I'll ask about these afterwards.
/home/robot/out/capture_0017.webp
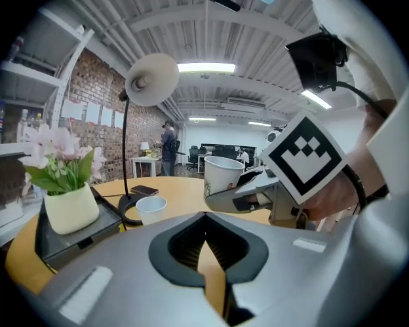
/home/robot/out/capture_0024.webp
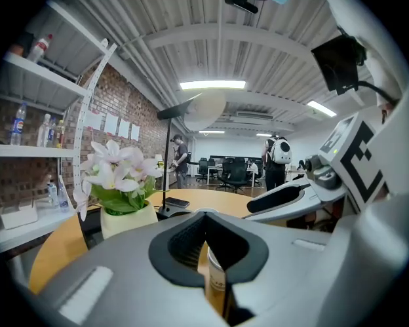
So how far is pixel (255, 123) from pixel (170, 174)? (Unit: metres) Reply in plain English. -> The 3D distance between pixel (255, 123) and pixel (170, 174) comes to 3.83m.
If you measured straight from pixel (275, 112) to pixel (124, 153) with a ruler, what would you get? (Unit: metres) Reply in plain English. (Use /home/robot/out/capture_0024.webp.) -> Measured in 3D, the distance from pixel (275, 112) to pixel (124, 153) is 4.43m.
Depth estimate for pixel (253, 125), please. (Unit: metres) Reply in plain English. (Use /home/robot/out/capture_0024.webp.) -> The distance between the lens and pixel (253, 125) is 4.03m.
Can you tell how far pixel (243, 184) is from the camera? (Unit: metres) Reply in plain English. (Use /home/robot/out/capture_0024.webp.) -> Along the camera's viewing axis, pixel (243, 184) is 2.38m out.
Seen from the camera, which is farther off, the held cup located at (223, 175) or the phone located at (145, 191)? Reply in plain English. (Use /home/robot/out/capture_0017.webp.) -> Between the held cup located at (223, 175) and the phone located at (145, 191), the greater distance from the camera belongs to the phone.
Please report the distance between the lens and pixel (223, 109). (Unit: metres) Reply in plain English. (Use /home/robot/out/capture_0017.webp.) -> The distance from the camera to pixel (223, 109) comes out to 3.59m.
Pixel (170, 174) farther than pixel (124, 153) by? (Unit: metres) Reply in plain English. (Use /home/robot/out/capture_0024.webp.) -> Pixel (170, 174) is more remote from the camera than pixel (124, 153) by 3.38m.
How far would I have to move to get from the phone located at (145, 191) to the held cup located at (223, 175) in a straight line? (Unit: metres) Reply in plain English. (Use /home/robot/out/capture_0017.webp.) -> The phone located at (145, 191) and the held cup located at (223, 175) sit about 0.44m from each other.
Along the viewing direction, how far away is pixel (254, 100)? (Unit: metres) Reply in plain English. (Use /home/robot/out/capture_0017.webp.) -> Pixel (254, 100) sits 3.00m from the camera.
